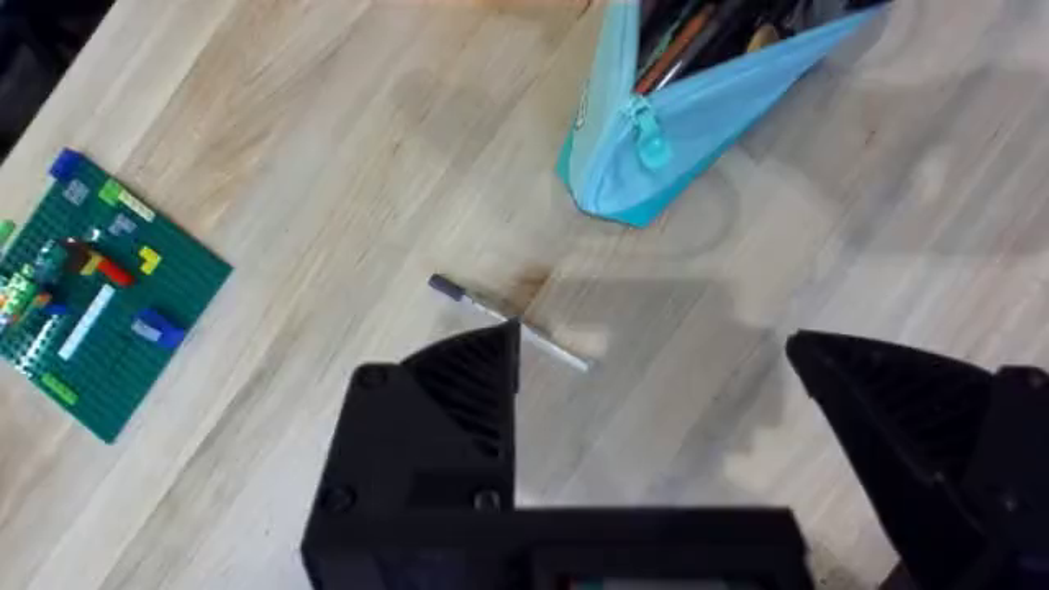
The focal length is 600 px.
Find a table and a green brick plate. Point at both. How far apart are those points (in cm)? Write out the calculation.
Table: pixel (328, 164), depth: about 44.1 cm
Green brick plate: pixel (90, 295), depth: about 44.6 cm
Offset in the image plane: about 20.4 cm
Depth offset = 44.6 - 44.1 = 0.5 cm
Total distance = sqrt(offset in the image plane^2 + depth offset^2) = sqrt(20.4^2 + 0.5^2) = 20.4 cm
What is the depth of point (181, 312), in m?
0.441
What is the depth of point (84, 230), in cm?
45.3
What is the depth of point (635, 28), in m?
0.326
